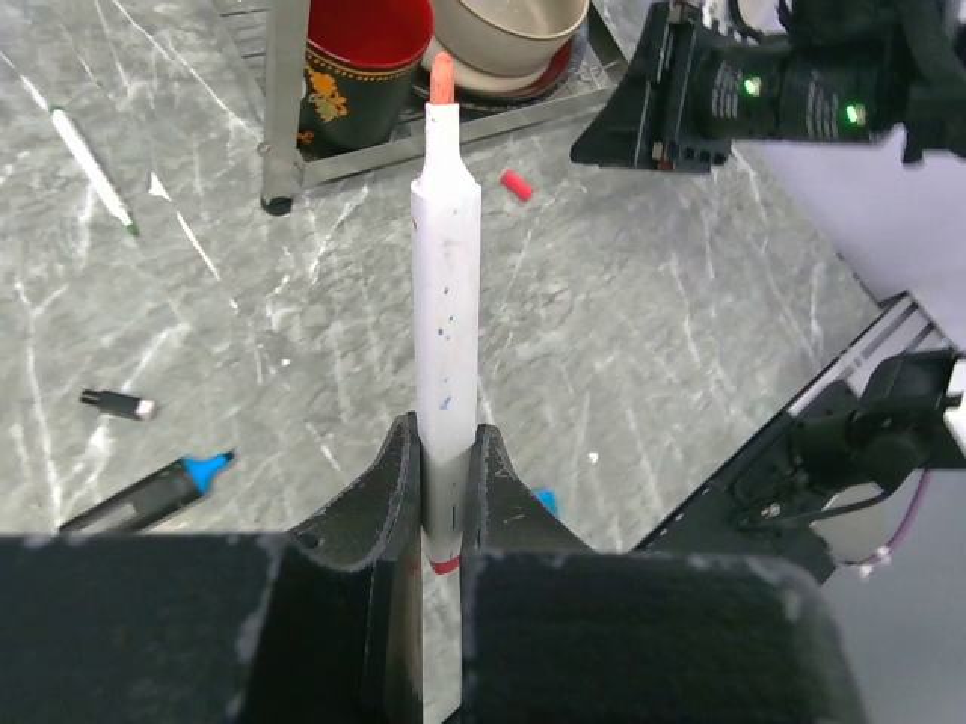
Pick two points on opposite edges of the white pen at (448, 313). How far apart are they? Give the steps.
Real size ≈ 1.2 cm
Endpoints: (414, 313), (479, 313)
Size in pixels = 479 - 414 = 65 px
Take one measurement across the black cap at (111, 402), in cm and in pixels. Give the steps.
Real size ≈ 4.2 cm
Endpoints: (82, 395), (154, 413)
Size in pixels = √((154 - 82)² + (413 - 395)²) = 74 px
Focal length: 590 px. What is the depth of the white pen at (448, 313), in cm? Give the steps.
Depth = focal length × real size / size in pixels = 590 × 1.2 / 65 = 10.9 cm
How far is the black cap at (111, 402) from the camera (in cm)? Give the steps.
Depth = focal length × real size / size in pixels = 590 × 4.2 / 74 = 33.5 cm
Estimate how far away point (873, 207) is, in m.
0.668
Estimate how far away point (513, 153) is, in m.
0.556
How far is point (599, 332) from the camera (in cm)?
51.5
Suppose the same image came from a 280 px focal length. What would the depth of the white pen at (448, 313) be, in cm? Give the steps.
Depth = focal length × real size / size in pixels = 280 × 1.2 / 65 = 5.2 cm
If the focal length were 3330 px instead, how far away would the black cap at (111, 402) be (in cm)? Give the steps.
Depth = focal length × real size / size in pixels = 3330 × 4.2 / 74 = 189.0 cm
